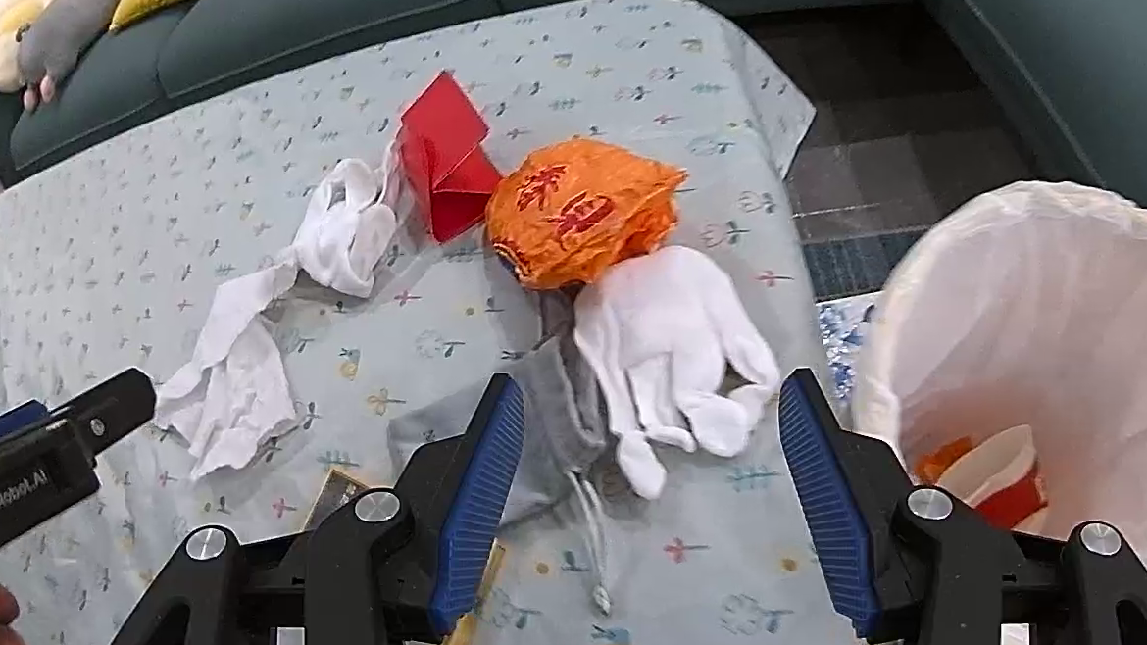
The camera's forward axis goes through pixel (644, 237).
Hey, could you tell me where the orange wrapper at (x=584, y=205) sits relative to the gripper camera? Give me x, y, z in cm, with the axes defined as x forward, y left, z up. Answer: (29.0, 3.2, 1.6)
